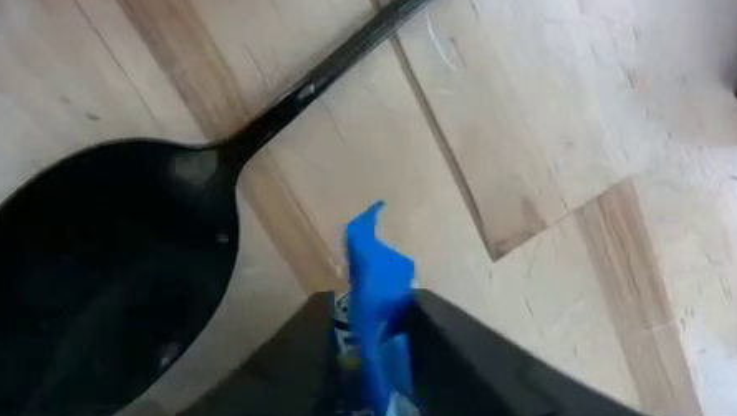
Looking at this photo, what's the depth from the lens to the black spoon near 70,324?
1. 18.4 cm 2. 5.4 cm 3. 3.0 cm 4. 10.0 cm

4. 10.0 cm

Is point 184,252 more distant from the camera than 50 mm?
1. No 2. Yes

2. Yes

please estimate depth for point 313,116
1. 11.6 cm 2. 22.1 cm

1. 11.6 cm

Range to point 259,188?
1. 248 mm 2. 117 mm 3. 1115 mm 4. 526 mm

2. 117 mm

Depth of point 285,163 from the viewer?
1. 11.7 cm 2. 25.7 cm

1. 11.7 cm

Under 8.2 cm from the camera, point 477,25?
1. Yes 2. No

2. No

